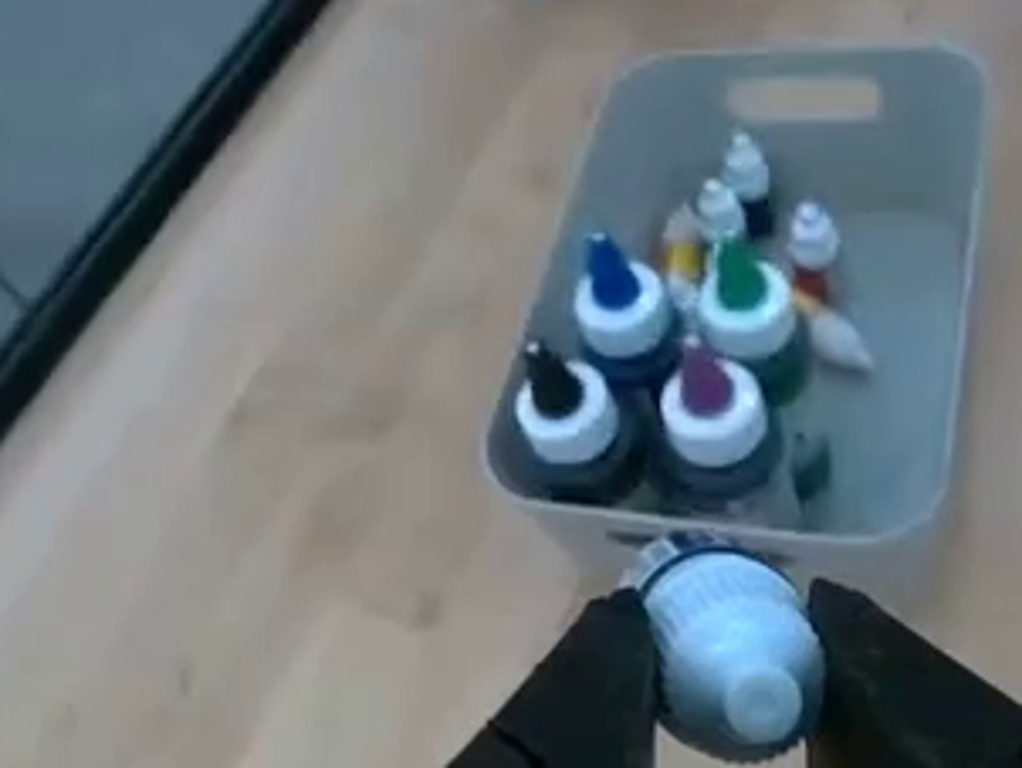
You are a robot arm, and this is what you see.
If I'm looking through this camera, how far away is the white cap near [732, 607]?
I'd estimate 9.3 cm.
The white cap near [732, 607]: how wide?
That'd be about 1.3 cm.
